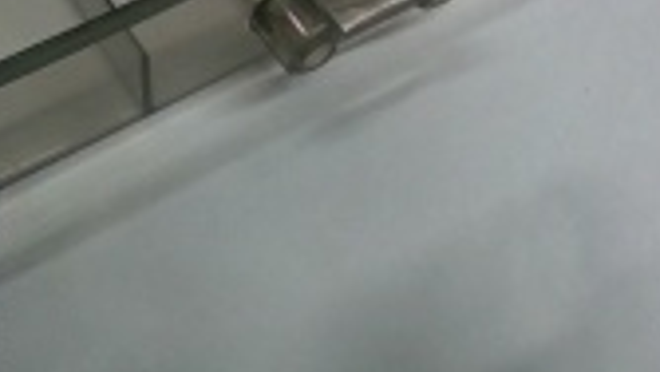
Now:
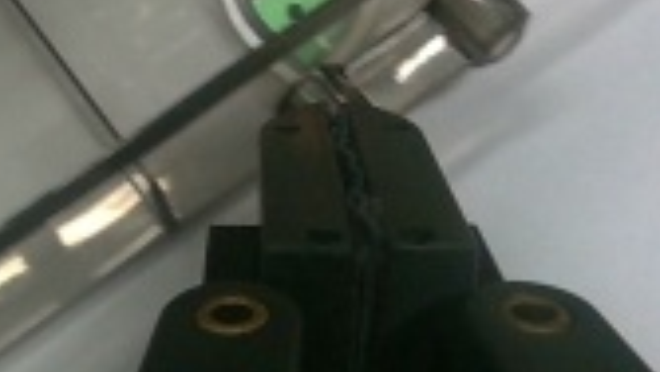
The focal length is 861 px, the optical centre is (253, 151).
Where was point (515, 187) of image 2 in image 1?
[440, 116]
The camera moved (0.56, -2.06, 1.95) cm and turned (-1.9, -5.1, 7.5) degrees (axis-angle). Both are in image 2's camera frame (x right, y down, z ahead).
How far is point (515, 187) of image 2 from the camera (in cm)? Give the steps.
Same point in image 1: (440, 116)
Lens distortion: small
With the camera's turn undone = (440, 116) rotated by (1.9, 5.1, -7.5) degrees = (514, 56)
Shift in y = 56 - 187 = -131 px
Pixels from centre = 56 - 151 = -95 px
Depth = (focal length * move down - pixels from centre * move ahead) / shift = (861 * (-2.06) - (-95) * 1.95) / (-131) = (-1773.66 - (-185.25)) / (-131) = -1588.41 / (-131) = 12.1 cm
